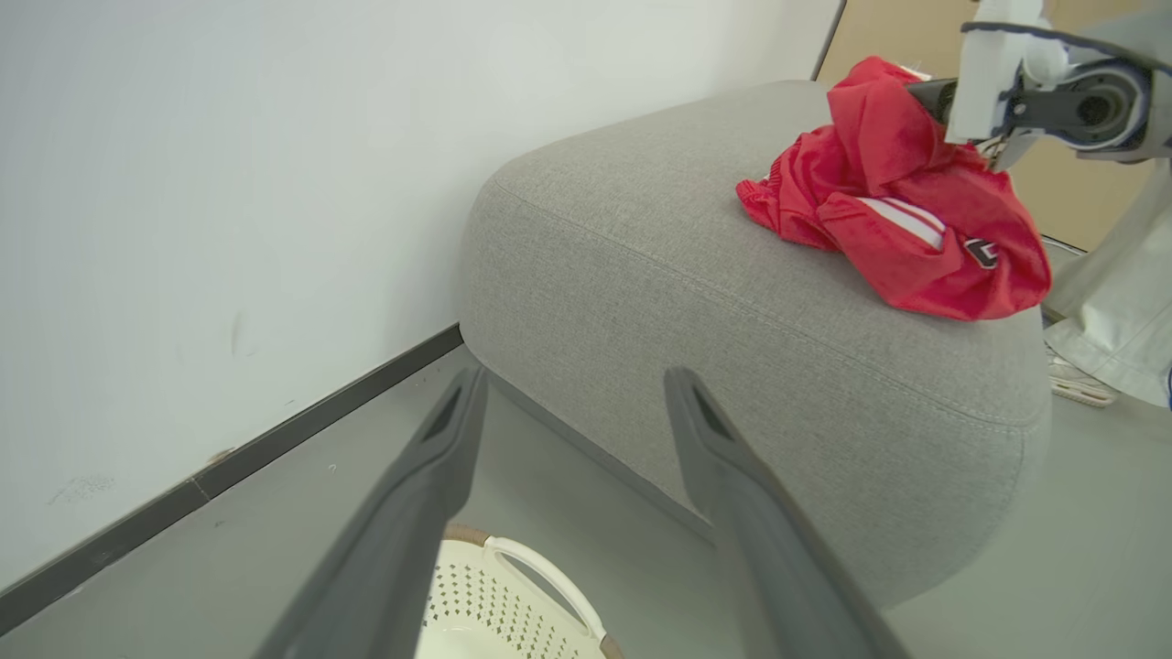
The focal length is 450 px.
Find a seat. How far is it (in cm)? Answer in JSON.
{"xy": [733, 321], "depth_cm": 33.8}
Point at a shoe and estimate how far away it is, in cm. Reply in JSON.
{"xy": [1079, 386], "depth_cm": 81.2}
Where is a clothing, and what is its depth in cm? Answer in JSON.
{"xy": [902, 221], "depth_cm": 28.1}
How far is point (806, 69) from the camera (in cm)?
142.7
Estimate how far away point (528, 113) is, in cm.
59.1
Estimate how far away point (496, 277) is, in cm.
46.6
